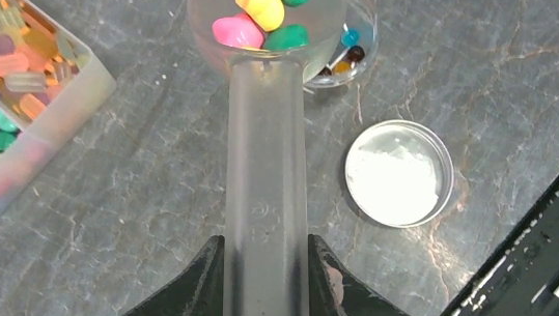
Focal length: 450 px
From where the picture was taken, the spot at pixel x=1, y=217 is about three hundred forty-one millimetres away.
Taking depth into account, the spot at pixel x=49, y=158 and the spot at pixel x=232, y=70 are two hundred fifty-six millimetres apart.
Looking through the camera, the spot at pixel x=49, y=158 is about three hundred forty-five millimetres away.
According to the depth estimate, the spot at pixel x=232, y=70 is one hundred fifty millimetres from the camera.
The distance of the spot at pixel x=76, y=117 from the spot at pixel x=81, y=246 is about ninety-nine millimetres.
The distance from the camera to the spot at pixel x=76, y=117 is three hundred forty-one millimetres.
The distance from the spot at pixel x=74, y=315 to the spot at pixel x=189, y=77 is two hundred seven millimetres.
